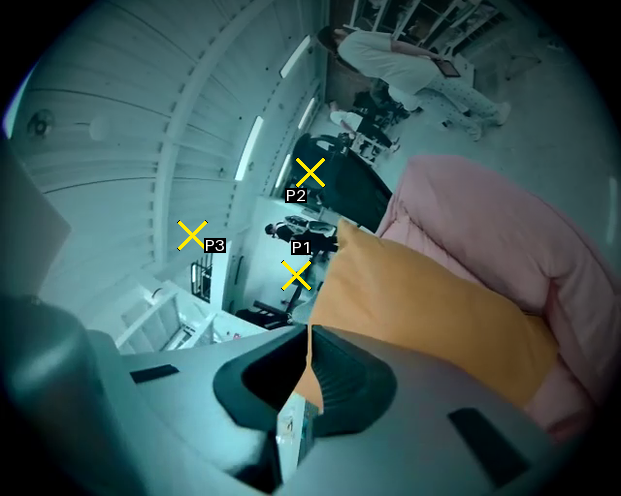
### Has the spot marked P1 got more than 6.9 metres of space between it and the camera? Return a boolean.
False

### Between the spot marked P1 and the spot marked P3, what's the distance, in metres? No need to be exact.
About 3.2 metres

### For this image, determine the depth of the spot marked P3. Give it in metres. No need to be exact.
About 2.3 metres

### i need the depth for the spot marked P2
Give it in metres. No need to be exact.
About 0.5 metres

